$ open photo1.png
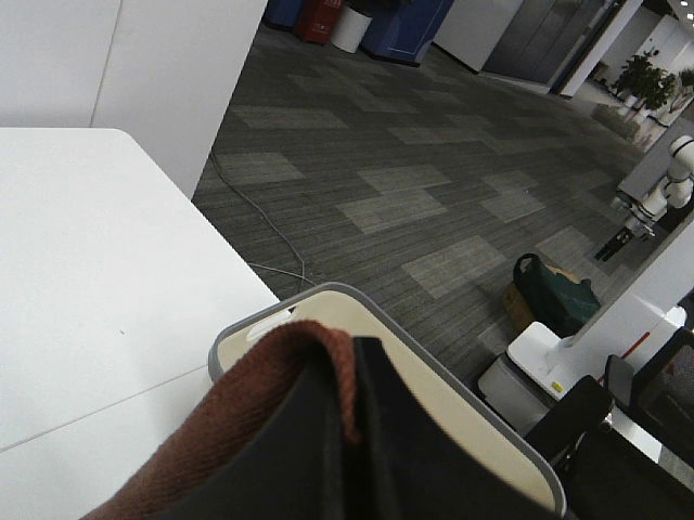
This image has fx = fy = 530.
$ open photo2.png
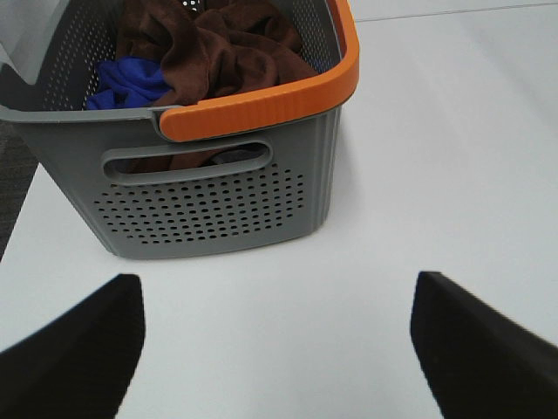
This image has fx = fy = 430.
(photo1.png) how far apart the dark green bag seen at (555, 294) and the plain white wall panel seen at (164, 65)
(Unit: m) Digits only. 2.03
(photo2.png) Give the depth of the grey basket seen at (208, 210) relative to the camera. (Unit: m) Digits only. 0.36
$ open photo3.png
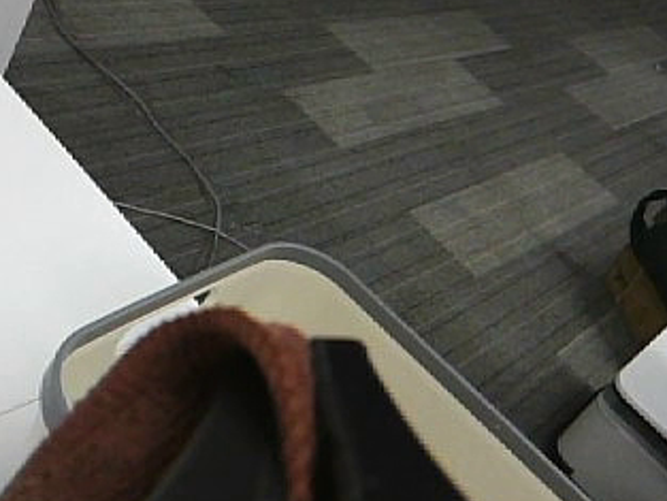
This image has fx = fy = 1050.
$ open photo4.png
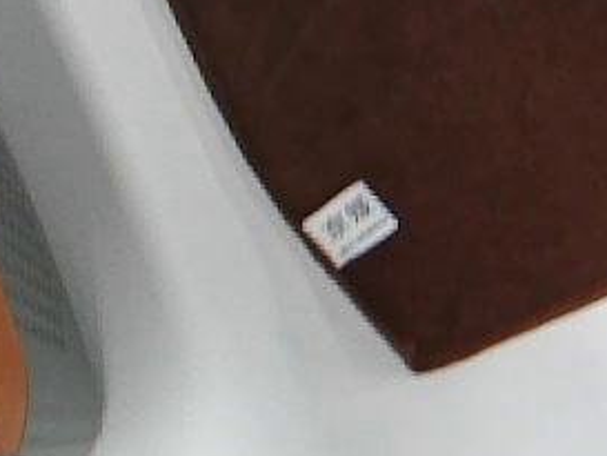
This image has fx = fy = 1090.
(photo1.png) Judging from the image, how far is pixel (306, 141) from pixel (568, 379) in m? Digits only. 2.17
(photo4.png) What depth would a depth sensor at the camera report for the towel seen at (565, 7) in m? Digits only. 0.48
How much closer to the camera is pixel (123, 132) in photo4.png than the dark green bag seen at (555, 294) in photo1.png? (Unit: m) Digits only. 2.06
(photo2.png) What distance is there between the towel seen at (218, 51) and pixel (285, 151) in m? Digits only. 0.17
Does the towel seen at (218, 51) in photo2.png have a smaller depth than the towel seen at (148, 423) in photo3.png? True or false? False
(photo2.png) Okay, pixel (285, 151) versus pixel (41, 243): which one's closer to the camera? pixel (285, 151)
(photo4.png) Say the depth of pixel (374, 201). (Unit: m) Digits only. 0.46
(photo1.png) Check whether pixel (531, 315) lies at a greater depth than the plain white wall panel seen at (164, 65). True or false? True
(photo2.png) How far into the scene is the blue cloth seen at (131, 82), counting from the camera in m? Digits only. 0.47
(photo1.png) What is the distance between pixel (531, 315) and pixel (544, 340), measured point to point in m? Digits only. 0.45
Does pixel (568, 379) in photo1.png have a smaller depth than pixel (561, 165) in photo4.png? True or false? False
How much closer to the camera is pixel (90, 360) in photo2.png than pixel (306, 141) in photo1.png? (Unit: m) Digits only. 3.41
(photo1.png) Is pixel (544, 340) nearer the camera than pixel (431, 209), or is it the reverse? pixel (544, 340)
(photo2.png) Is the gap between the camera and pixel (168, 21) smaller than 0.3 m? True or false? False
